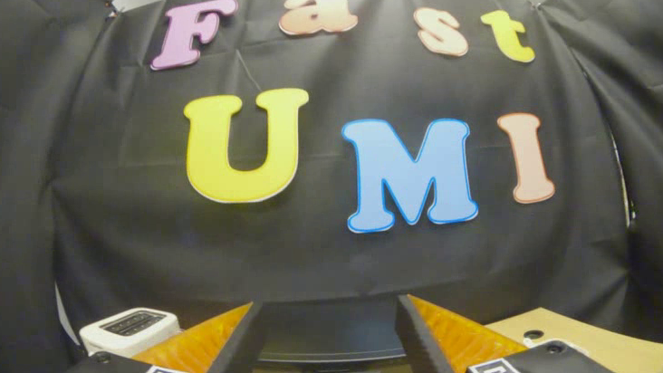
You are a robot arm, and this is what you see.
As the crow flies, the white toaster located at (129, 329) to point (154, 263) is 266mm.
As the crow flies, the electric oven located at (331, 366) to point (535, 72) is 1139mm.
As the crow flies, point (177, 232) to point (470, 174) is 779mm.
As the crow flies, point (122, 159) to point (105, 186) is 101mm.
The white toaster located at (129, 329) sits 383mm from the camera.
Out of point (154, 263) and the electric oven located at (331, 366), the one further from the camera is point (154, 263).
